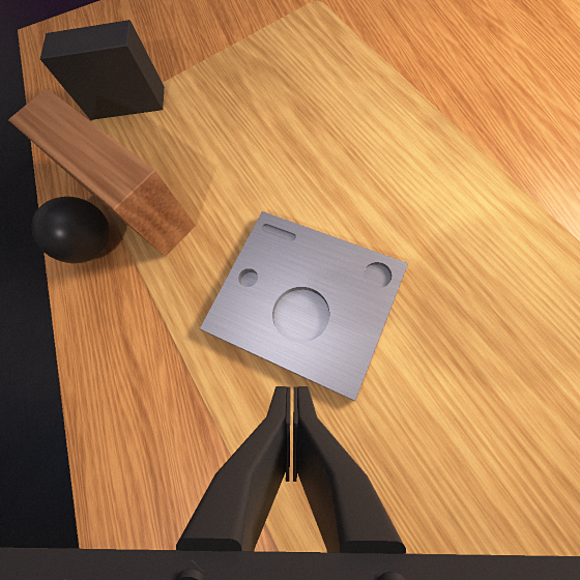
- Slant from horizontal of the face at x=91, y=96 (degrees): 90
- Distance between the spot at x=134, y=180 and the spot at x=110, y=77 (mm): 166
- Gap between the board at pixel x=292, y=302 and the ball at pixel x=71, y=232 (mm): 111
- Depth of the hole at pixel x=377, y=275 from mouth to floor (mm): 5
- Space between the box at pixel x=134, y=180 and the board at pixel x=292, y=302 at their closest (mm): 56
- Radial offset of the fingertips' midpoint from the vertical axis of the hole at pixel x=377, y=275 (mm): 115
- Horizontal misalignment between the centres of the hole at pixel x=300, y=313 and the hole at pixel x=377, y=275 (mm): 68
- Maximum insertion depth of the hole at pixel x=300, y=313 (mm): 8
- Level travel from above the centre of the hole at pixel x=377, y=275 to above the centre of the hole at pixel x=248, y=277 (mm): 105
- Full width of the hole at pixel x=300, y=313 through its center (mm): 45
